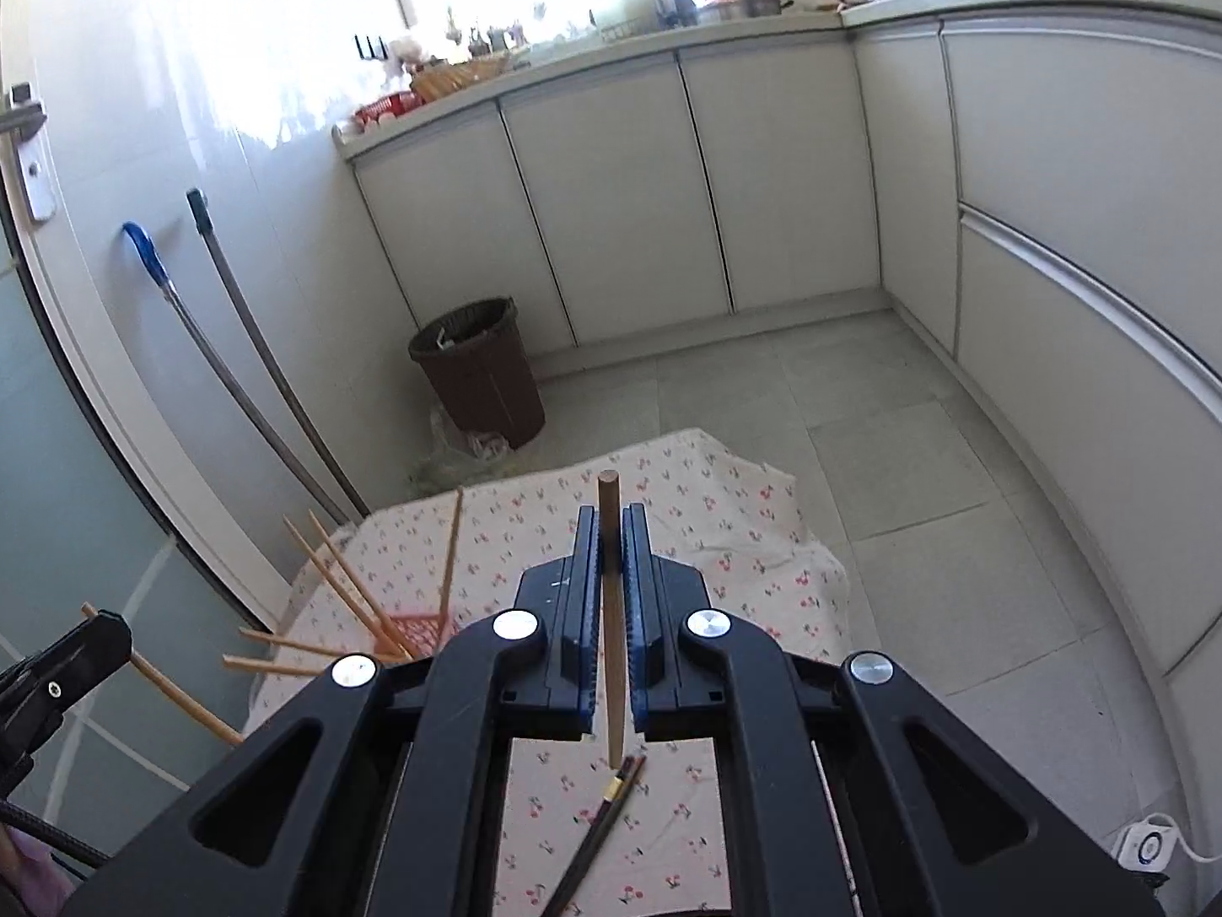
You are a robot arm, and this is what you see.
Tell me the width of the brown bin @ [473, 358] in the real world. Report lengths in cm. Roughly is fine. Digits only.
22

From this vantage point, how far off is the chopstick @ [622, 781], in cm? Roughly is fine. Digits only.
32

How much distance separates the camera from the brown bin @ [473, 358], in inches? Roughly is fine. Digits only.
41

